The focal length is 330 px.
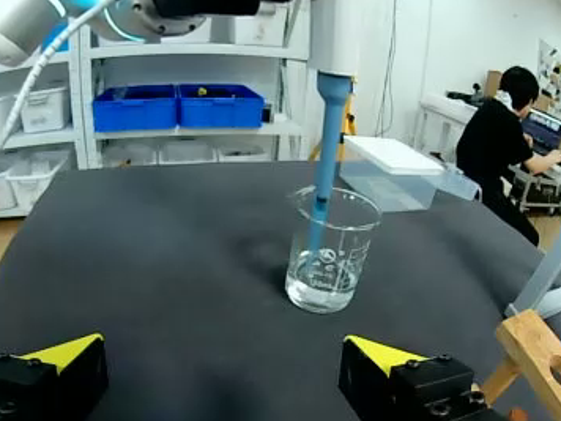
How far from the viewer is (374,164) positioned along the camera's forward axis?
16.90 inches

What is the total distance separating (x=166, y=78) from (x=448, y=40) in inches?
91.57

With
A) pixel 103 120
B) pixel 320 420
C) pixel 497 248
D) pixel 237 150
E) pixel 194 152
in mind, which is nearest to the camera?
pixel 320 420

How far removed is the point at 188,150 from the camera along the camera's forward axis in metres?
1.850

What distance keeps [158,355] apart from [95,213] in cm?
21.9

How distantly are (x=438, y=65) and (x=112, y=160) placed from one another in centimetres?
262.0

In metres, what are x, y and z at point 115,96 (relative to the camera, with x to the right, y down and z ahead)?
(-0.902, -0.655, 1.630)

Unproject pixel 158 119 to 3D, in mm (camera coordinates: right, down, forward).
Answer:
(-572, -445, 1474)

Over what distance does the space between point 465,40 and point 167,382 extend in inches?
129.38

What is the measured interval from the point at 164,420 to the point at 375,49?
2.528 m

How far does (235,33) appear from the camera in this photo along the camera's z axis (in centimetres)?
146.0

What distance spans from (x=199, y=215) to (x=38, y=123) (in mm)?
1589

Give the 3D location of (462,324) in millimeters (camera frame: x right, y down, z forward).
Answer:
(166, 97, 253)

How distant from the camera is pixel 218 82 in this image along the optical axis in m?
2.040

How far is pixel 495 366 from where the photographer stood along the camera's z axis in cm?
20.9

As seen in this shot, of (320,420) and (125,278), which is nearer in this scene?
(320,420)

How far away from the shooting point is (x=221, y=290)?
0.262 metres

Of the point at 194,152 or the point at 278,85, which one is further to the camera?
the point at 278,85

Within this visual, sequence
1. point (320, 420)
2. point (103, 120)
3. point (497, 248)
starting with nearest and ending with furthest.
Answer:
point (320, 420)
point (497, 248)
point (103, 120)

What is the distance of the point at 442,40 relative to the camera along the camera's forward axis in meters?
2.323

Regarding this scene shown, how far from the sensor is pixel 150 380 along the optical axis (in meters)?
0.175

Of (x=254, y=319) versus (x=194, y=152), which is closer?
(x=254, y=319)

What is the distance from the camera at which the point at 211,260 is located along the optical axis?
0.296 m
